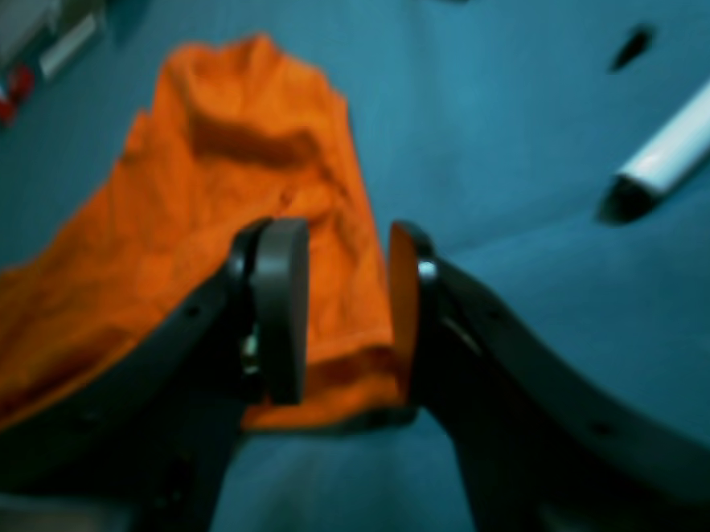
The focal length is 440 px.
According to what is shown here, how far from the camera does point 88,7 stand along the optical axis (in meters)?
0.496

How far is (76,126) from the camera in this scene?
0.437 meters

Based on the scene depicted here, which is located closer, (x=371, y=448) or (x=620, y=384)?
(x=620, y=384)

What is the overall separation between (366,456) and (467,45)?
0.686ft

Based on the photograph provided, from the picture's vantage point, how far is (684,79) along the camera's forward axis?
0.573 ft

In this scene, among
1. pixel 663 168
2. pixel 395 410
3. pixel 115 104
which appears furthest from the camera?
pixel 115 104

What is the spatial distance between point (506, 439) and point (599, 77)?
18.2 cm

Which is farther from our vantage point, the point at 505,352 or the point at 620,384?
the point at 620,384

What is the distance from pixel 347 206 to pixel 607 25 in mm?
143

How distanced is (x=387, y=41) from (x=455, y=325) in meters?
0.221

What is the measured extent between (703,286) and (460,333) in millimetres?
131

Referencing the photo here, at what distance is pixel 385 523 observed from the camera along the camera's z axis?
19.3cm

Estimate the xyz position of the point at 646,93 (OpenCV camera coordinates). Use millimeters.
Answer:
(118, -70, 180)

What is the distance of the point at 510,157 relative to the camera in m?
0.203

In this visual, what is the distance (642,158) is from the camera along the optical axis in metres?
0.167

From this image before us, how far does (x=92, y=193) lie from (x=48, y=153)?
12.9cm

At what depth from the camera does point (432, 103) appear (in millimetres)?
229

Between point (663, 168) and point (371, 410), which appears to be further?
point (371, 410)

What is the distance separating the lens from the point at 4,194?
0.494 meters

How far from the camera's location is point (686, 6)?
179mm

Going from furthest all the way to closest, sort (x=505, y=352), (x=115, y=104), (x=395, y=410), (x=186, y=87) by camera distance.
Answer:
1. (x=115, y=104)
2. (x=186, y=87)
3. (x=395, y=410)
4. (x=505, y=352)

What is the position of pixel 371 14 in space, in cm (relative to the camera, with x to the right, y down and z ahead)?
(1.0, -15.2, 26.4)

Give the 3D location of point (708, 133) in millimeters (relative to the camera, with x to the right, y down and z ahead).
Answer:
(127, -48, 160)
